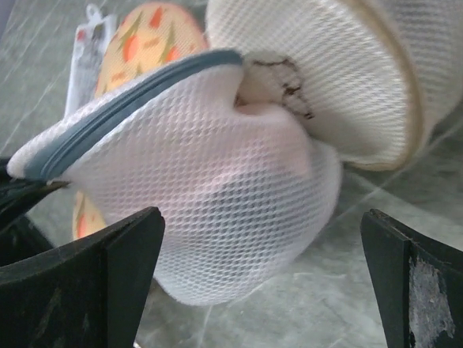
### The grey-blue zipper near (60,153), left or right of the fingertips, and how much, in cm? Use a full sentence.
The lateral move that lines the hand up with the grey-blue zipper near (60,153) is 9.4 centimeters left.

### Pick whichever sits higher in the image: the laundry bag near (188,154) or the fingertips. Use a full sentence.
The laundry bag near (188,154) is higher in the image.

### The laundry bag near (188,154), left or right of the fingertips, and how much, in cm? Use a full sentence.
The lateral move that lines the hand up with the laundry bag near (188,154) is 3.7 centimeters left.

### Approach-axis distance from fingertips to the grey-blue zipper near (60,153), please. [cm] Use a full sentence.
Along the tool axis, the grey-blue zipper near (60,153) sits beyond the tool tip by 2.7 centimeters.

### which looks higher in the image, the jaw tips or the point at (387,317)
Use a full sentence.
The jaw tips are higher in the image.

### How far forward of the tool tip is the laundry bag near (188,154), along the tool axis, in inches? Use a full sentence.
Moving straight along its axis, the tool tip reaches the level of the laundry bag near (188,154) after 1.3 inches.

